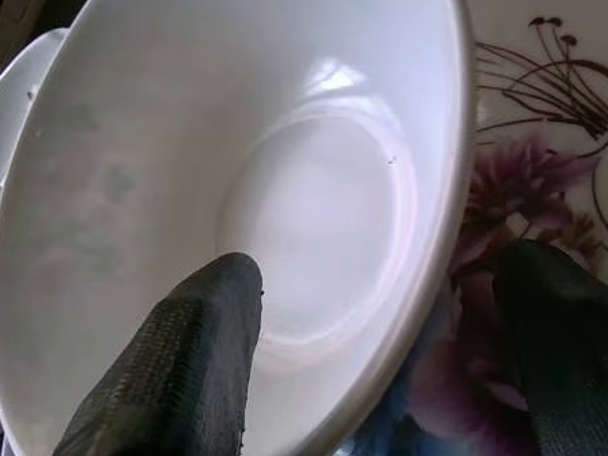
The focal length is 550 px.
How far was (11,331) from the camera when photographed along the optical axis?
14.4 cm

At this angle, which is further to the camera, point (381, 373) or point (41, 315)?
point (41, 315)

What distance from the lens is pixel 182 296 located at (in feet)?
0.261

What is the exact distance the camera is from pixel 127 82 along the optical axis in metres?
0.163

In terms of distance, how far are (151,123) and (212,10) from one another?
38 mm

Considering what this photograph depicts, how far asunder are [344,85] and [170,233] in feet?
0.228

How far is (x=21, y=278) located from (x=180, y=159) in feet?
0.181

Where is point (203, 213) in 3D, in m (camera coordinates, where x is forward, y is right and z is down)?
(0.172, -0.031, -0.005)

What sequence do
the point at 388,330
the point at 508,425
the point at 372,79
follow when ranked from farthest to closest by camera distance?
the point at 372,79
the point at 508,425
the point at 388,330

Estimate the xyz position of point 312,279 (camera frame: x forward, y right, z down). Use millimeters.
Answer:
(140, 2, 13)

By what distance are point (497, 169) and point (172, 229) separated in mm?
98

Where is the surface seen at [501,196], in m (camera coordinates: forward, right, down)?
(0.117, 0.043, -0.007)

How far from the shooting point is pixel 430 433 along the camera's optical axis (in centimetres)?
11.0

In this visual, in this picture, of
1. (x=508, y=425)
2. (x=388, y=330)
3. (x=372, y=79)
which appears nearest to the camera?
(x=388, y=330)

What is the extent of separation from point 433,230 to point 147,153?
0.394 ft

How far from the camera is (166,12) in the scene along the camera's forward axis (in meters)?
0.154

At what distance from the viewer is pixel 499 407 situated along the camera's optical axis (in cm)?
10.2

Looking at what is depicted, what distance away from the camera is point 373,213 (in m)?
0.133

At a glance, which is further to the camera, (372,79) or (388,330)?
(372,79)

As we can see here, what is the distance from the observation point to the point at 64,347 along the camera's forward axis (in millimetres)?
146

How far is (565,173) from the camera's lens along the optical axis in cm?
11.1

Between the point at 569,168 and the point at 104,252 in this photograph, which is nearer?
the point at 569,168

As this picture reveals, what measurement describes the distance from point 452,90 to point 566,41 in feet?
0.206
